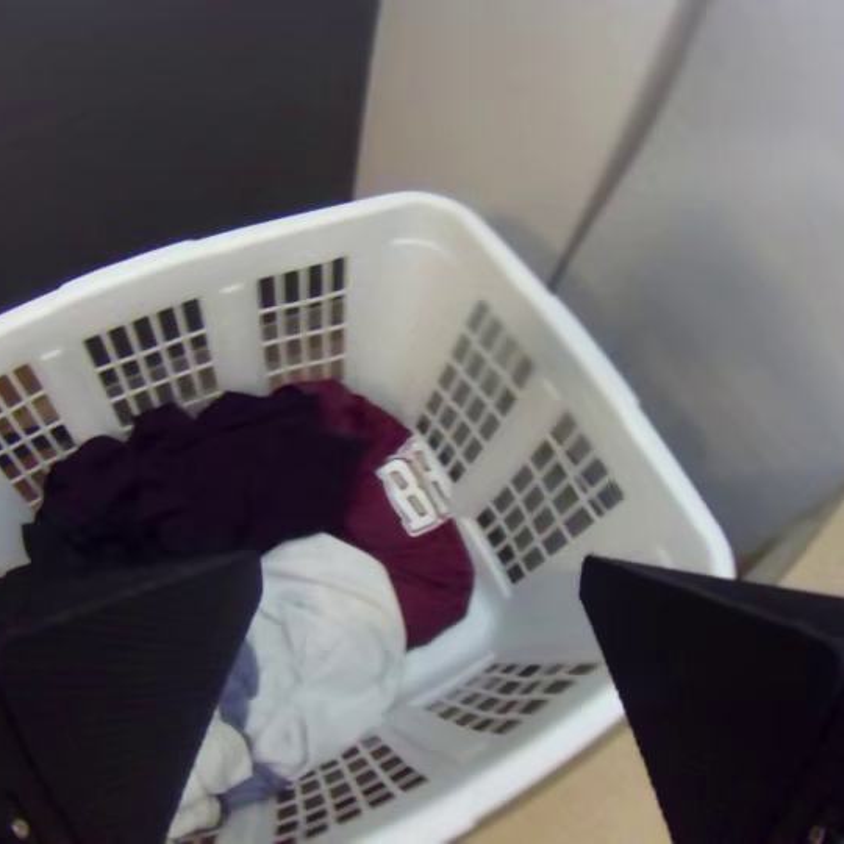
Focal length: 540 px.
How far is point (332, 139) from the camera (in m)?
0.935
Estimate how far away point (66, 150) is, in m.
0.656
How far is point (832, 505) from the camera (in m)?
0.353
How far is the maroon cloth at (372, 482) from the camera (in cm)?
52.6
